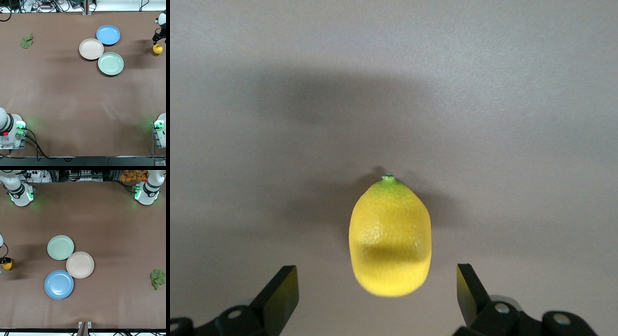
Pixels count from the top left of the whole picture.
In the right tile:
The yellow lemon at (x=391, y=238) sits 16.7 cm from the camera.
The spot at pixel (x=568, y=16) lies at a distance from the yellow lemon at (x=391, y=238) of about 18.8 cm.
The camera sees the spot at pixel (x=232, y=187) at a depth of 22.1 cm.
